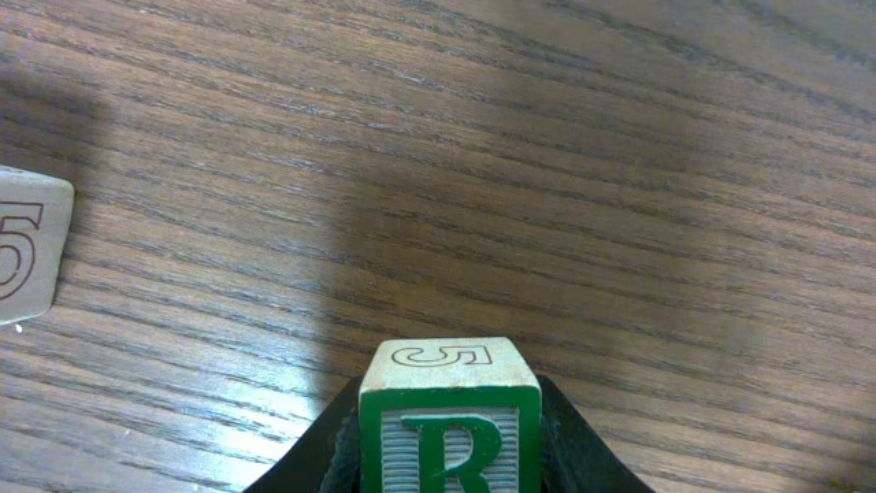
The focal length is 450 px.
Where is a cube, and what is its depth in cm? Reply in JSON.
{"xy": [448, 390], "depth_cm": 7.2}
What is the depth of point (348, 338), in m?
0.102
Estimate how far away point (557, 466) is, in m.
0.065
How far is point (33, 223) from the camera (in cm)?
8.7
